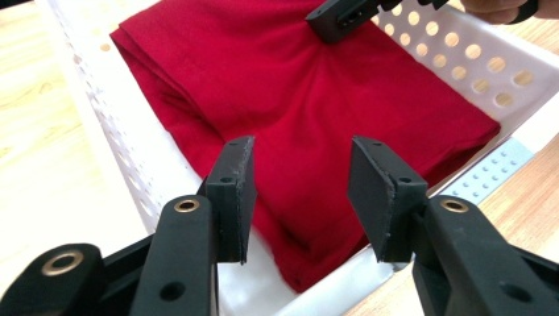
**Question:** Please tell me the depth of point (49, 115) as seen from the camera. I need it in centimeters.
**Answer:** 23.9 cm

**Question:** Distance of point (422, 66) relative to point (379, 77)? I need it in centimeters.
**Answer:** 3.3 cm

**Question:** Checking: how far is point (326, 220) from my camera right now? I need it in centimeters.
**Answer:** 16.5 cm

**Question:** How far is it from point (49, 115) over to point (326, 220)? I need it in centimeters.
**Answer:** 24.4 cm

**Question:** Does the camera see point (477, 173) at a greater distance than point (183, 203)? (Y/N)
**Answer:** Y

